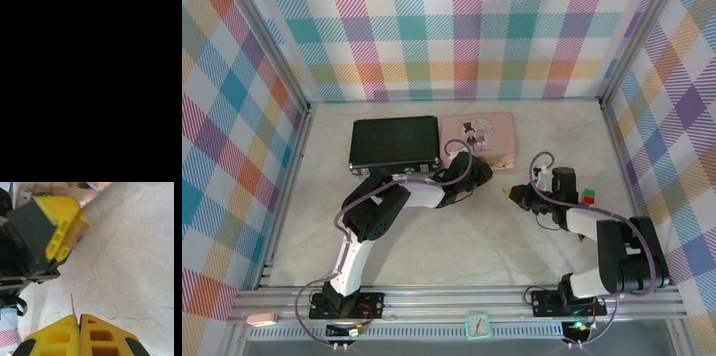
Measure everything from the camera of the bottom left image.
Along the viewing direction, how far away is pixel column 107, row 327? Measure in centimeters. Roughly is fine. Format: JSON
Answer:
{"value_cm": 7}
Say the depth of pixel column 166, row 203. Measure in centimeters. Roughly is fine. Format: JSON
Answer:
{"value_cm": 12}
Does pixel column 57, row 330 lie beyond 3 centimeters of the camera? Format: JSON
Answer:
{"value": true}
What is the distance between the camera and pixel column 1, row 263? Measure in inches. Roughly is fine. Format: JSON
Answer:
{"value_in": 5}
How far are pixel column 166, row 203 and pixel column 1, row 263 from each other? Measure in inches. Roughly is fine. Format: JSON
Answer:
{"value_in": 6}
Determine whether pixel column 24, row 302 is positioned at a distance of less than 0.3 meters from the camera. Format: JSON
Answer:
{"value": true}
